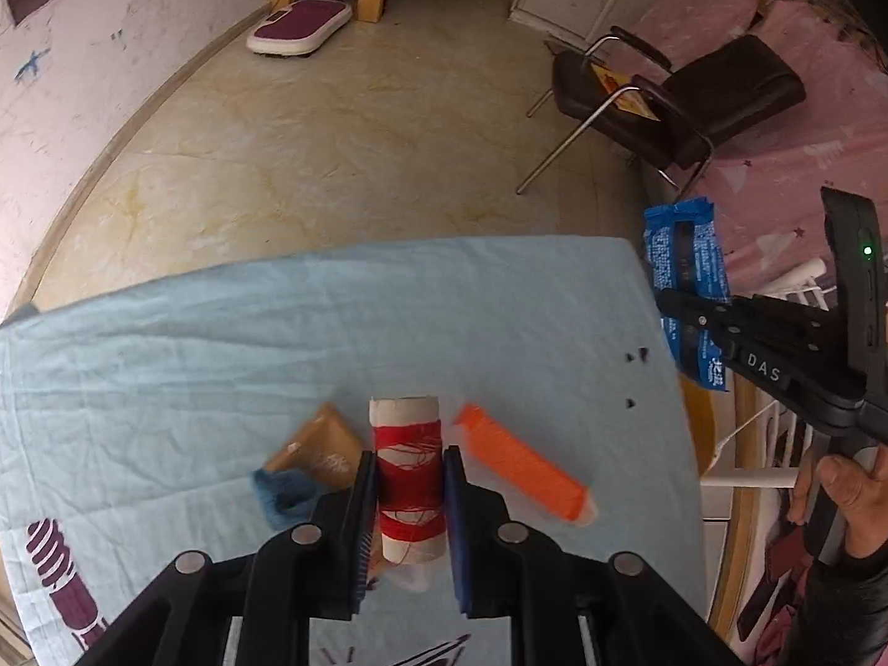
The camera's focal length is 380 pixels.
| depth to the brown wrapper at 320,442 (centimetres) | 19 |
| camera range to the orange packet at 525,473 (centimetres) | 20 |
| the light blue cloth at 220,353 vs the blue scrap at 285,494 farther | light blue cloth |
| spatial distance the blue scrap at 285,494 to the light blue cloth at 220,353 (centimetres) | 9 |
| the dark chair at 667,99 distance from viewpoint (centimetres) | 69 |
